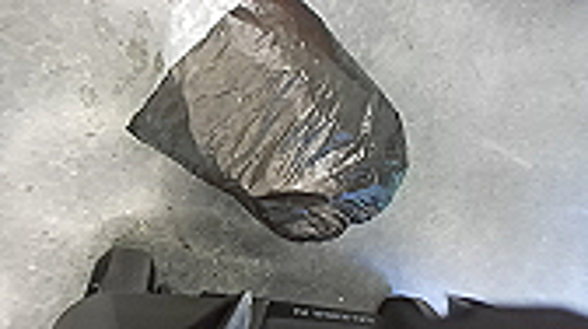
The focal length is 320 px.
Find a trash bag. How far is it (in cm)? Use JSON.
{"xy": [281, 124], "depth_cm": 34.6}
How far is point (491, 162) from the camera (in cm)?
87.8
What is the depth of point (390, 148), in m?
0.43
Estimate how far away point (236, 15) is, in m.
0.31
